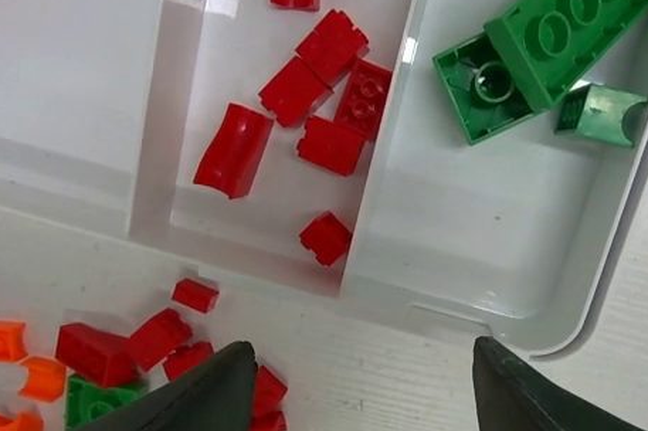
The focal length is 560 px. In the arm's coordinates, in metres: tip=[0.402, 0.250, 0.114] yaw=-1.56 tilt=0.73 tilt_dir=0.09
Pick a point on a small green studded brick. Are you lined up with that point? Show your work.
Small green studded brick: pixel (599, 112)
Where the gripper would land if lowered vertically: (383, 298)
Error right in the image ≈ 0.071 m
Error up in the image ≈ 0.065 m
Image right, in the arm's axes = (cos(yaw), sin(yaw)) = (cos(-1.56), sin(-1.56)) = (0.011, -1.000)
Image up, in the arm's axes = (-sin(yaw), cos(yaw)) = (1.000, 0.011)
Move = error right × image right + error up × image up = 0.071 × (0.011, -1.000) + 0.065 × (1.000, 0.011) = (0.066, -0.070) m
Target = tip + move = (0.402, 0.250) + (0.066, -0.070) = (0.468, 0.180) m
Distance to move = √(0.066² + (-0.070)²) = 0.096 m
Lined up (within 0.02 m)? 0.096 ≥ 0.02, so no
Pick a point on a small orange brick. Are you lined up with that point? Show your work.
Small orange brick: pixel (0, 338)
Where the gripper would land if lowered vertically: (383, 298)
Error right in the image ≈ -0.168 m
Error up in the image ≈ -0.018 m
Image right, in the arm's axes = (cos(yaw), sin(yaw)) = (cos(-1.56), sin(-1.56)) = (0.011, -1.000)
Image up, in the arm's axes = (-sin(yaw), cos(yaw)) = (1.000, 0.011)
Move = error right × image right + error up × image up = -0.168 × (0.011, -1.000) + (-0.018) × (1.000, 0.011) = (-0.020, 0.168) m
Target = tip + move = (0.402, 0.250) + (-0.020, 0.168) = (0.382, 0.418) m
Distance to move = √((-0.020)² + 0.168²) = 0.169 m
Lined up (within 0.02 m)? 0.169 ≥ 0.02, so no
